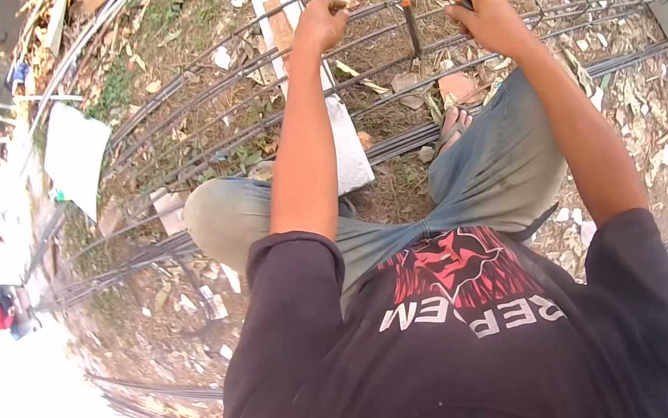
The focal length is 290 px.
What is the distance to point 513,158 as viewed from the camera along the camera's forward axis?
34.4cm

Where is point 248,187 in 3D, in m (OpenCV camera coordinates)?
(-0.120, -0.028, 0.391)

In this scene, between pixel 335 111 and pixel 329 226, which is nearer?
pixel 329 226

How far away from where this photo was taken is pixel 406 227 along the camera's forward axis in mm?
477

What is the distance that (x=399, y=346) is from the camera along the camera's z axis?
206 millimetres

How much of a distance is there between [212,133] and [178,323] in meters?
0.76

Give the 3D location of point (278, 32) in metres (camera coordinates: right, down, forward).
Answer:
(-0.121, -0.346, 0.492)

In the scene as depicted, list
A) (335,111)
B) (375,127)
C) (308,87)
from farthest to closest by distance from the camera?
(375,127) → (335,111) → (308,87)

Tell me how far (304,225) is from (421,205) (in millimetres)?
490

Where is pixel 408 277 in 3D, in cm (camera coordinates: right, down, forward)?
(8.1, 7.7, 30.6)

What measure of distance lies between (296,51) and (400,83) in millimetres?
435

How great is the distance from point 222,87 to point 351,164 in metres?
0.31

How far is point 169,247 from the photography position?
0.93 metres

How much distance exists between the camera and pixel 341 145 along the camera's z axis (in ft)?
1.81

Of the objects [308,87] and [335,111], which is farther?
[335,111]

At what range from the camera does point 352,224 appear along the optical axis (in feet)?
1.55

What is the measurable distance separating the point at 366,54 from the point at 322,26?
39.5 centimetres

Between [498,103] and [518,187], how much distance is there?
0.13 meters

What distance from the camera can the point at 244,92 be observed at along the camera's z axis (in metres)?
0.78

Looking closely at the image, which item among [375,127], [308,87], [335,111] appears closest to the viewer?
[308,87]

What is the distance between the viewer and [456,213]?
1.390 feet

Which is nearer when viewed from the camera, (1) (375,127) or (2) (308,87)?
(2) (308,87)

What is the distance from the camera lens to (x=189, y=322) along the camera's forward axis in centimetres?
98.0
